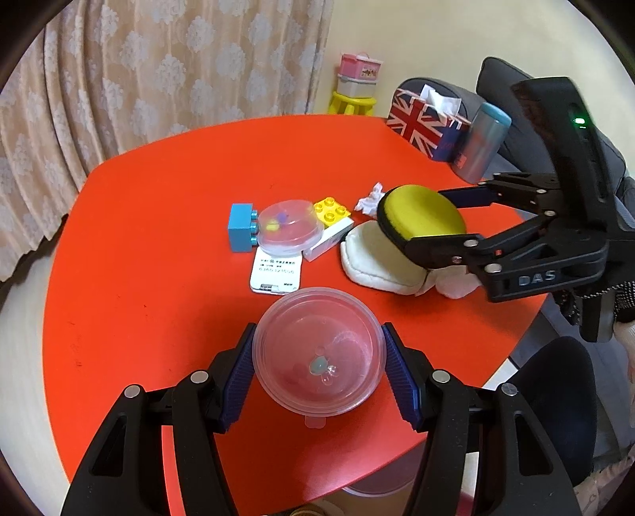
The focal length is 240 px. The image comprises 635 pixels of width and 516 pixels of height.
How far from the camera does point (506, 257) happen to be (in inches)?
3.92

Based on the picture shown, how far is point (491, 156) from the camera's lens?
0.327m

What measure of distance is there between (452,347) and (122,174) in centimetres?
48.3

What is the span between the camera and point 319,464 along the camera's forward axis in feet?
0.401

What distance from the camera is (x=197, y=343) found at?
0.159 m

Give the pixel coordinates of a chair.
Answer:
(610, 403)

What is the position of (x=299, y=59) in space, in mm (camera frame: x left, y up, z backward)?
(111, 1073, -907)

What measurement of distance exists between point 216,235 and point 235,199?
0.186 ft

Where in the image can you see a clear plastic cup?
(317, 350)

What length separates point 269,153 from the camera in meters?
0.323

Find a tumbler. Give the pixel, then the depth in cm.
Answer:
(482, 146), 31.9 cm

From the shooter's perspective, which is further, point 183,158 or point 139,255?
point 183,158

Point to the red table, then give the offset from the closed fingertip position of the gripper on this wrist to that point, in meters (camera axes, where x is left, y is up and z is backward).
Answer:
[158, 238], offset (0.165, 0.066, -0.078)

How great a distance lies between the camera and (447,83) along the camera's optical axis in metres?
0.437

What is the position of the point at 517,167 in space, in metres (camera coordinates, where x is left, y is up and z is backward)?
(-0.825, 0.426, -0.708)

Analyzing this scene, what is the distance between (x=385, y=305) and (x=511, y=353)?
0.161 m

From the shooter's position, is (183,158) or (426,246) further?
(183,158)

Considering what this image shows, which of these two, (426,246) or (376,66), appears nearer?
(426,246)

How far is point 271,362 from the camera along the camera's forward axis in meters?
0.102

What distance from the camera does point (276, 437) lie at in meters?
0.131

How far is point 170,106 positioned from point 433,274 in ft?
3.566
